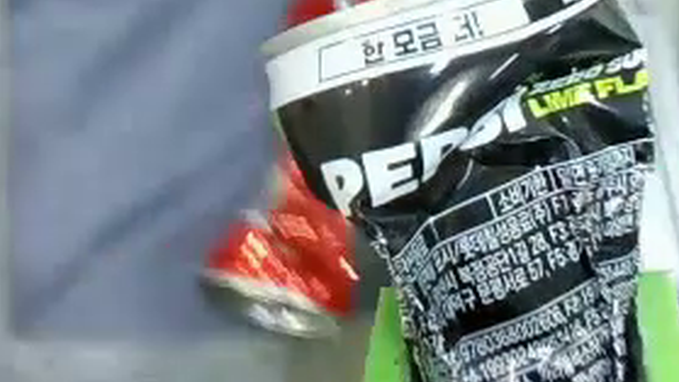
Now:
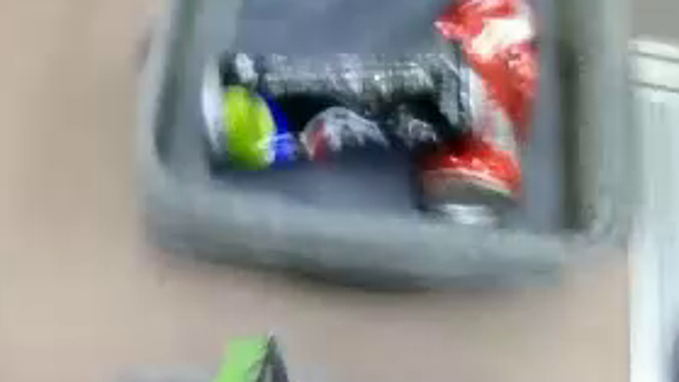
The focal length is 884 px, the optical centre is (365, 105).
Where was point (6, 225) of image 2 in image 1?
out of view
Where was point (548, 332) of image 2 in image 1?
out of view
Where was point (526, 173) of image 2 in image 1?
hidden
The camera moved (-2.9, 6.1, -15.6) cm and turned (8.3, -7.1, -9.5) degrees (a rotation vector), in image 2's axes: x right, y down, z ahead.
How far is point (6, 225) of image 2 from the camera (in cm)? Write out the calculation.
Match in image 1: out of view, so can't triangulate
Depth ~ 42.6 cm
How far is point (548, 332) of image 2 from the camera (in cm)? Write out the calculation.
Match in image 1: out of view, so can't triangulate
Depth ~ 44.8 cm
